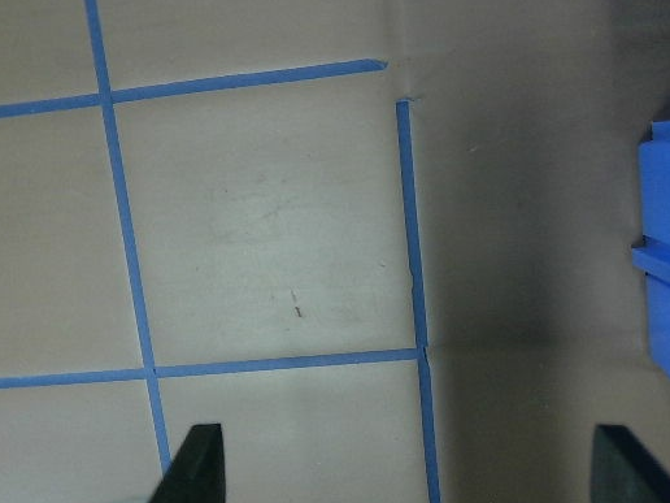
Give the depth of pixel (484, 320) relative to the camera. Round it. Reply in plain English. It's 19 inches away.
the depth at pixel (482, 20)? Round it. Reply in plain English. I'd estimate 18 inches.
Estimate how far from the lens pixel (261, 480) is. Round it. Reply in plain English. About 21 inches from the camera.
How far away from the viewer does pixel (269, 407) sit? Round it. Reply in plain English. I'd say 21 inches.
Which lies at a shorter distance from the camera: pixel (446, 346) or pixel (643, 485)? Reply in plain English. It's pixel (643, 485).
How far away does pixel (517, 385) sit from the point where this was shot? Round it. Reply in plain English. Looks like 20 inches.
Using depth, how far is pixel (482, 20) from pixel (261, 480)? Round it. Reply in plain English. Looks like 17 inches.
